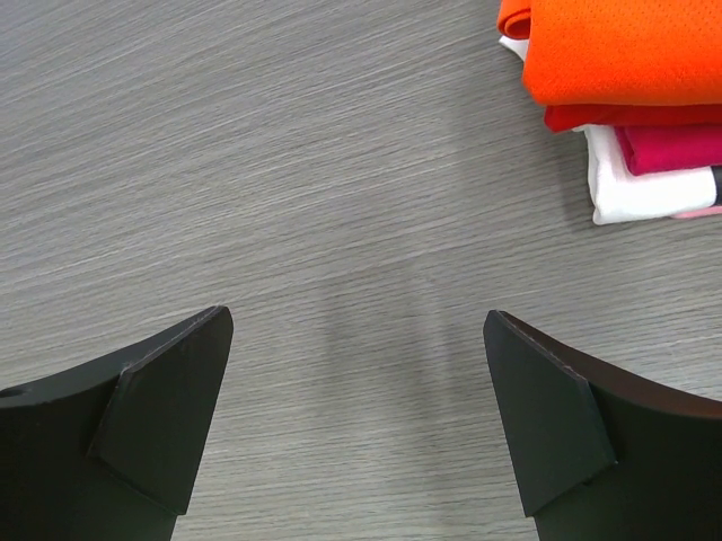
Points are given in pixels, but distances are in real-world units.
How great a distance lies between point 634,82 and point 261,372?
210 mm

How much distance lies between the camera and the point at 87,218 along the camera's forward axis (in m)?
0.307

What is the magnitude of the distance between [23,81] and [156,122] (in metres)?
0.155

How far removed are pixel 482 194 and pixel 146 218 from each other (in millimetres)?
215

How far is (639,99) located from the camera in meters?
0.136

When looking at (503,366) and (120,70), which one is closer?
(503,366)

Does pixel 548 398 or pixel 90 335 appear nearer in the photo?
pixel 548 398

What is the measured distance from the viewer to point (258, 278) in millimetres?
257

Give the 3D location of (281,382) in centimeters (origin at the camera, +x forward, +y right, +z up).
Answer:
(23.8, -4.4, -6.1)

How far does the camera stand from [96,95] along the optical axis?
33.2cm

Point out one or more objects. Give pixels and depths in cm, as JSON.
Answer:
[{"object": "orange tee", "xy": [631, 44], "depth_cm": 12.6}]

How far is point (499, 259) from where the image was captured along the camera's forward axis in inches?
8.66

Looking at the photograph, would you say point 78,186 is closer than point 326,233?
No

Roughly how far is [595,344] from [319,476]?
0.482 ft

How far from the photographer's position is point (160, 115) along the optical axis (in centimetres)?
30.8

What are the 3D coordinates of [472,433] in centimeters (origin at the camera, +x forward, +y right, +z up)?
(20.6, 5.1, -7.7)

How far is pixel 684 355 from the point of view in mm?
188

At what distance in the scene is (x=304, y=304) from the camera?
24.5 cm
